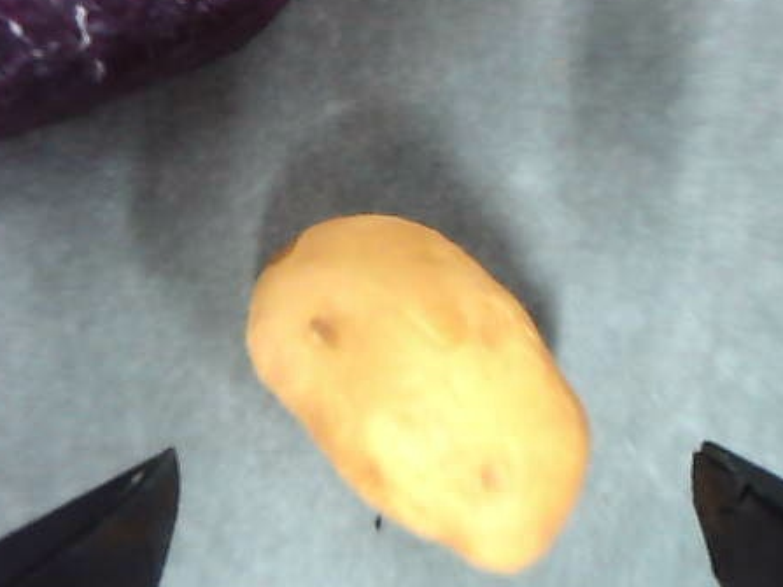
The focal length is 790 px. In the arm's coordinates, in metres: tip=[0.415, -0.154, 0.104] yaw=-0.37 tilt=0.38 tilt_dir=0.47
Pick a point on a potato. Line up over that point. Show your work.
Potato: pixel (419, 375)
Going straight down, the gripper lands at: (397, 429)
Offset right in the picture ~ 0.004 m
Offset up in the picture ~ 0.011 m
Picture right, in the arm's axes = (cos(yaw), sin(yaw)) = (cos(-0.37), sin(-0.37)) = (0.932, -0.362)
Picture up, in the arm's axes = (-sin(yaw), cos(yaw)) = (0.362, 0.932)
Move = offset right * picture right + offset up * picture up = 0.004 * (0.932, -0.362) + 0.011 * (0.362, 0.932) = (0.008, 0.009) m
Target = tip + move = (0.415, -0.154) + (0.008, 0.009) = (0.423, -0.145) m
Length of the move = sqrt(0.008**2 + 0.009**2) = 0.012 m
Lined up to begin with (within 0.02 m)? 0.012 < 0.02, so yes
